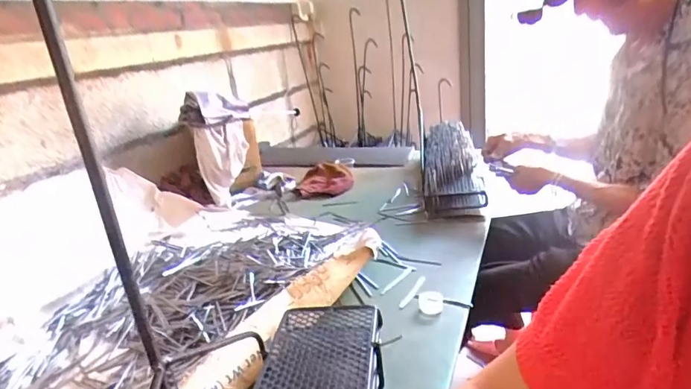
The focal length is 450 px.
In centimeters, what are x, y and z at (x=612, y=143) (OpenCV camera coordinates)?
(55.5, -10.6, 94.3)

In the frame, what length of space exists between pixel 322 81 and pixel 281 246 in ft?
5.611

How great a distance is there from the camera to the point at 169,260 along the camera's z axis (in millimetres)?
1101

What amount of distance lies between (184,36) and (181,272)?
1029mm

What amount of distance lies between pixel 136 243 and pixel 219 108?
477mm

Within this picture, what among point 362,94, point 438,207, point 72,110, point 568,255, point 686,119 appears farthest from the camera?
point 362,94

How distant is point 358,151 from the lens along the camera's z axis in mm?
1758

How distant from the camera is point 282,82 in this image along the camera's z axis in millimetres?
2558

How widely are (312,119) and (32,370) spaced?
82.36 inches

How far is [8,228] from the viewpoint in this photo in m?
1.128

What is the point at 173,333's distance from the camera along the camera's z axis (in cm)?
78.6

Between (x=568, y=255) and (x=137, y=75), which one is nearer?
(x=568, y=255)

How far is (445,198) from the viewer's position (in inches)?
45.34

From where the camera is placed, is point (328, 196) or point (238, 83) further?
point (238, 83)

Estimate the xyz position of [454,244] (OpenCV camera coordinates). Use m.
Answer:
(0.250, 0.115, 1.038)

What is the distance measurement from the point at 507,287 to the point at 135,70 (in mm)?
1311

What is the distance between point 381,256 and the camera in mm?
987

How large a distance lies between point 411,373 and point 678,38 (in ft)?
2.359

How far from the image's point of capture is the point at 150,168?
1531mm

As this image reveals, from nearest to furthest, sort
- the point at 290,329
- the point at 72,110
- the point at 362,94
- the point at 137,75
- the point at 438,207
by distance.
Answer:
the point at 72,110, the point at 290,329, the point at 438,207, the point at 137,75, the point at 362,94

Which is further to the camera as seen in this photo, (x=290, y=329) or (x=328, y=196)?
(x=328, y=196)

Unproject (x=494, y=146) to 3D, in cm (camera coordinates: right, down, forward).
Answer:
(36.6, -11.8, 111.2)

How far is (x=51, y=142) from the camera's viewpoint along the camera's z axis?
124.0 centimetres
